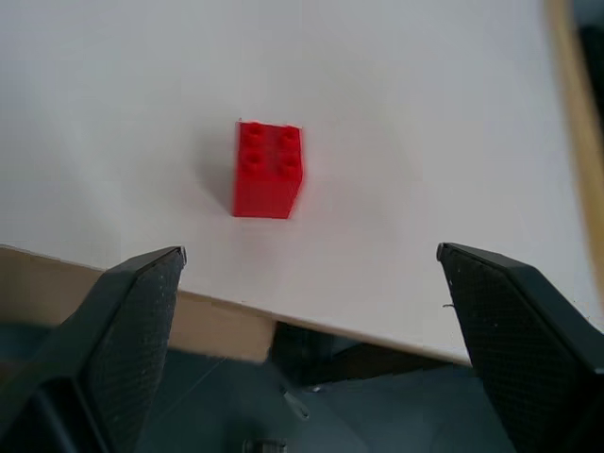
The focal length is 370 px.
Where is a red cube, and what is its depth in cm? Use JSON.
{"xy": [269, 174], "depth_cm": 14.6}
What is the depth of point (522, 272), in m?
0.073
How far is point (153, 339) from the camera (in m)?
0.080
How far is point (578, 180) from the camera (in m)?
0.241
